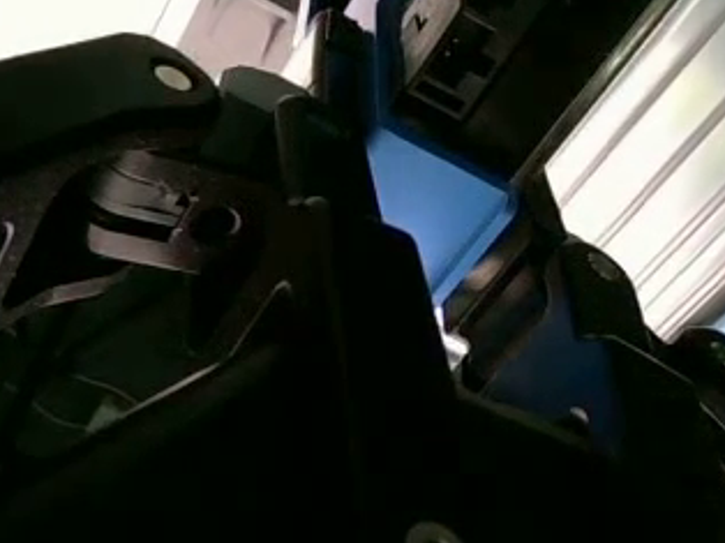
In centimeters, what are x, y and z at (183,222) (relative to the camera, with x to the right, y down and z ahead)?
(-2.1, -0.6, 10.9)

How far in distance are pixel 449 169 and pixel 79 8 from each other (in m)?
0.416

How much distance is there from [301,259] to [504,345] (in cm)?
4.5

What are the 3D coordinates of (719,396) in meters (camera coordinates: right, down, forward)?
(0.046, 0.016, 0.120)

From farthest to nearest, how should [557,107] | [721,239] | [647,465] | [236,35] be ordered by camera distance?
[721,239]
[236,35]
[557,107]
[647,465]

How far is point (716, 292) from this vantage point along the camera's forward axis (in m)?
0.595

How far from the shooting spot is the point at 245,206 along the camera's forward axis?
0.112m

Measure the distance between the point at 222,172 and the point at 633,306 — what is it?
59 mm

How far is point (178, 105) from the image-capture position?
10.4 centimetres

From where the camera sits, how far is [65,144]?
0.091m

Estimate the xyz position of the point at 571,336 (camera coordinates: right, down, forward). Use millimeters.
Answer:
(26, 8, 114)

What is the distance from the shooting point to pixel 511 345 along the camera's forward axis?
0.128 metres

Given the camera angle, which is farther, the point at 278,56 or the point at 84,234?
the point at 278,56

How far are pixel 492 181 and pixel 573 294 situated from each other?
23mm

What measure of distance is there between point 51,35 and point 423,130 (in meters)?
0.424

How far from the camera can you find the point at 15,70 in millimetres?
94

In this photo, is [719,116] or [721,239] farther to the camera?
[721,239]

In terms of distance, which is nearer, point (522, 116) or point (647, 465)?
point (647, 465)

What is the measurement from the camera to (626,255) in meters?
0.579

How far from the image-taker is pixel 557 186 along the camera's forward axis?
1.808 ft

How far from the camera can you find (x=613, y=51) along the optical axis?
12.8 centimetres

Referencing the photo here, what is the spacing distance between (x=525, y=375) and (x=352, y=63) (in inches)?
2.22

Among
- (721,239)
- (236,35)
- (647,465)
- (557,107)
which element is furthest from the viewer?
(721,239)
